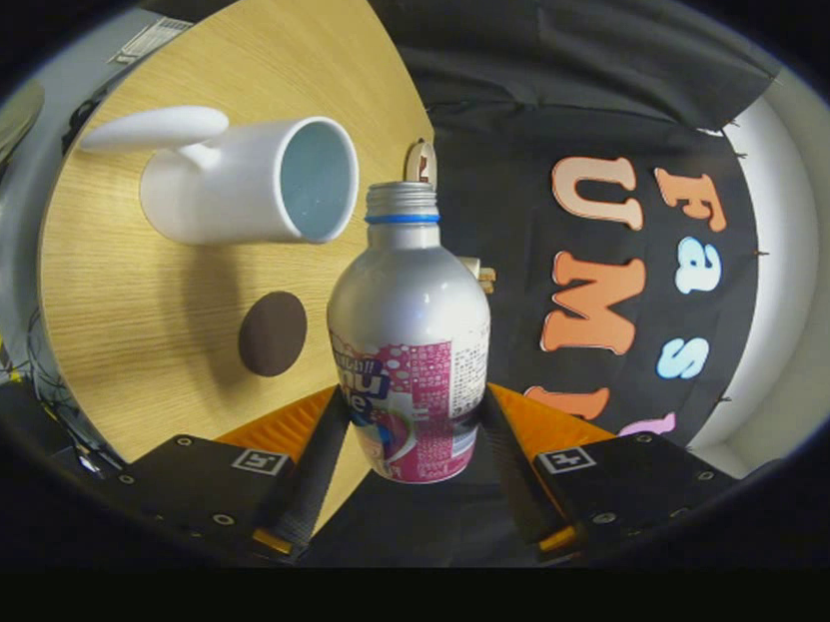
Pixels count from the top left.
Against the white cup, is the silver bottle down or up in the picture?
Answer: down
Would carrying the dark round coaster located at 272,332 to the silver bottle move it farther from the camera or closer to the camera?
Answer: closer
Compared with the white cup, which side is the silver bottle on in the image, left or right?
Answer: right
Would you say the white cup is closer to the viewer than the dark round coaster located at 272,332, or farther from the viewer?
Answer: closer
If the robot picked up the white cup, which way would it have to carry it in the image to reach the dark round coaster located at 272,332, down or up?
Answer: down
Horizontal direction for moving the dark round coaster located at 272,332 to the silver bottle? (left/right)
Answer: right
Assess: is the silver bottle narrow enough for a finger spread of 2.8 cm?
Answer: no
